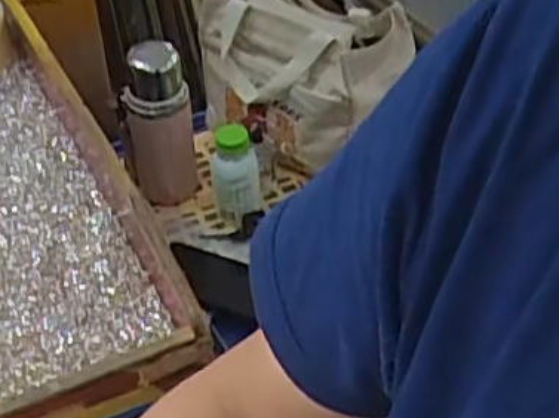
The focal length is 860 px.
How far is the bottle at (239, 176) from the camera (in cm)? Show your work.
Opposite edges: (222, 125), (240, 228)
True size ≈ 12.6 cm
Size in the image = sqrt((240 - 222)^2 + (228 - 125)^2) = 105 px
Distance from the camera = focal length * true size / size in the image = 860 * 12.6 / 105 = 103.2 cm
